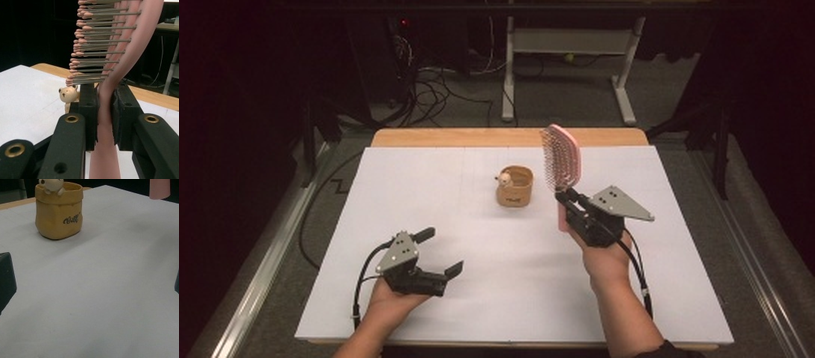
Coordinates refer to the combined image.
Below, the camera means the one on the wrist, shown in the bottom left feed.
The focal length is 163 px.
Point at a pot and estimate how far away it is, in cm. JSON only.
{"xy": [58, 210], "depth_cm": 24.9}
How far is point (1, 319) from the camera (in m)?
0.15
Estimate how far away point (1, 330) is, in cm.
14.6
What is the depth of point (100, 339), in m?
0.14
